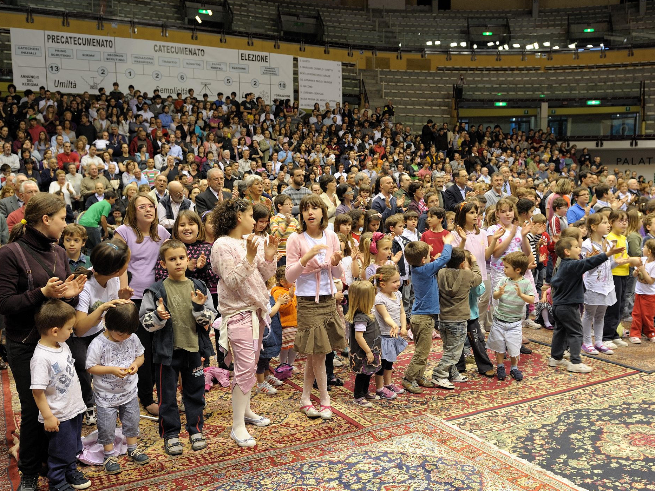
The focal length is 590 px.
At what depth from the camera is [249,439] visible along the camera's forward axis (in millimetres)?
4131

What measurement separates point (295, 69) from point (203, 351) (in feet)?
55.8

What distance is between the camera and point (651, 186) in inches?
489

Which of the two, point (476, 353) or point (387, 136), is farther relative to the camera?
point (387, 136)

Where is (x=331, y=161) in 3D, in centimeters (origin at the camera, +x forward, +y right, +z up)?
(1527, 11, 216)

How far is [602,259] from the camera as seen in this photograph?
5.26 m

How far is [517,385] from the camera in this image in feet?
17.4

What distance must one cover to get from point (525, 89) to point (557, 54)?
1856 mm

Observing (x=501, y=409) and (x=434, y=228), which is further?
(x=434, y=228)

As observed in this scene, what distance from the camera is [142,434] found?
4406mm

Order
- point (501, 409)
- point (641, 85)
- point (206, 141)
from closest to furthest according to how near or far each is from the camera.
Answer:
point (501, 409) → point (206, 141) → point (641, 85)

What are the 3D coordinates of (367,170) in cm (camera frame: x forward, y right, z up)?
(1299, 89, 165)

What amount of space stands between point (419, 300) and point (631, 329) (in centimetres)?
312

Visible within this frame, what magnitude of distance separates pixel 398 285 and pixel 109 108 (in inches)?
463

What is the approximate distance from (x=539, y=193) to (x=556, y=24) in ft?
58.7

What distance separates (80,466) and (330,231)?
2431mm

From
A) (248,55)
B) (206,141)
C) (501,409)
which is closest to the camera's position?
(501,409)

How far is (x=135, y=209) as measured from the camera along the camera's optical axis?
463cm

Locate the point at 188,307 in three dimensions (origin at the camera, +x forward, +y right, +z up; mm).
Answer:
(4138, -968, -439)

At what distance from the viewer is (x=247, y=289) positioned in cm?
404

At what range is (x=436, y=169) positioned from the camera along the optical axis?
15.9 m

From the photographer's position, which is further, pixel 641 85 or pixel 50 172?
pixel 641 85

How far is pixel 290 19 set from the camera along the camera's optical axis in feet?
73.8
